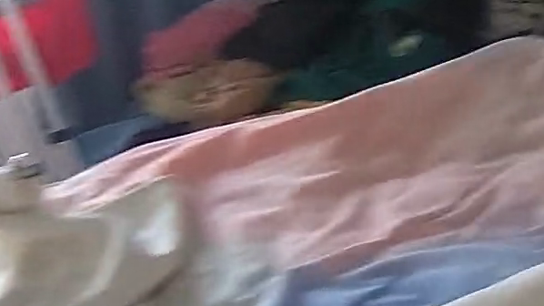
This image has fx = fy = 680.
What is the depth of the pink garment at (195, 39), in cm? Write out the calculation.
True span ≈ 35.1 cm
Edge pixels: (144, 68), (266, 0)
Apparent span = sqrt((266 - 144)^2 + (68 - 0)^2) = 140 px
Distance = focal length * true span / apparent span = 680 * 35.1 / 140 = 170.5 cm
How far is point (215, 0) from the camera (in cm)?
171.9
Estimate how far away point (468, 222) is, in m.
0.534
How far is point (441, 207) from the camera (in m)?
0.561
